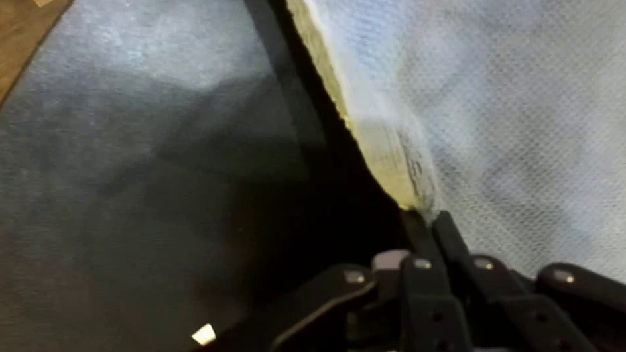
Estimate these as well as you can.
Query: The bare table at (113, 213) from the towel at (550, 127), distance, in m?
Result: Roughly 0.265 m in a straight line.
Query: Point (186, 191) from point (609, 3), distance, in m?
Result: Roughly 0.282 m in a straight line.
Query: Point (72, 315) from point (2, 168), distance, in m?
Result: Roughly 0.084 m in a straight line.
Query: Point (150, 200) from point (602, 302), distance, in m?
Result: Roughly 0.220 m in a straight line.
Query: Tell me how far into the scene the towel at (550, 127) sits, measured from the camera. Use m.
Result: 0.304 m from the camera.
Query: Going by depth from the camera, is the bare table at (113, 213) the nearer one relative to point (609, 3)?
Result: yes
